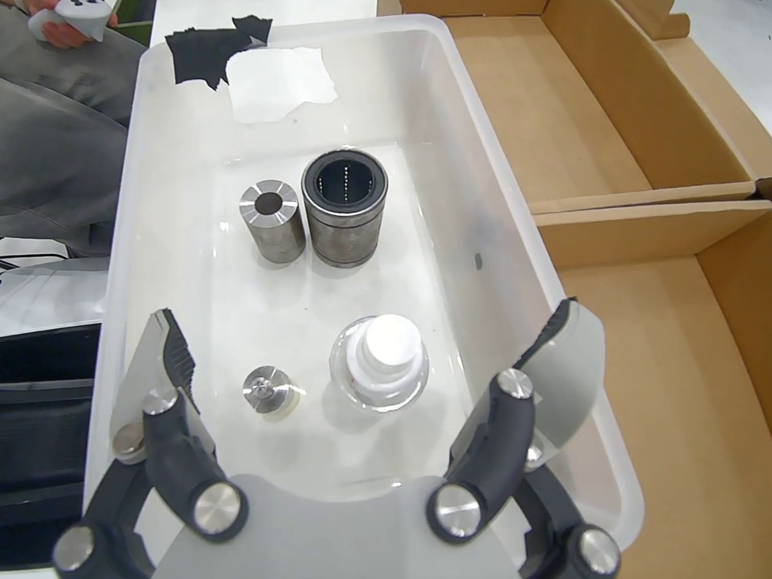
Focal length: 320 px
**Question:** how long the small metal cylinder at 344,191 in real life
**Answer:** 80mm.

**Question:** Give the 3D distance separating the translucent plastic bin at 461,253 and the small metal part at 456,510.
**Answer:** 176mm.

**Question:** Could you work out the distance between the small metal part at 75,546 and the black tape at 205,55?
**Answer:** 255mm.

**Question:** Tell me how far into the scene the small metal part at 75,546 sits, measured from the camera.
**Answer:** 61mm.

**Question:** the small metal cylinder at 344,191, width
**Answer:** 46mm.

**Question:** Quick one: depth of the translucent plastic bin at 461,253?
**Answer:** 211mm.

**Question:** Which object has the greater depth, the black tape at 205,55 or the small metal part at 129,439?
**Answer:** The black tape.

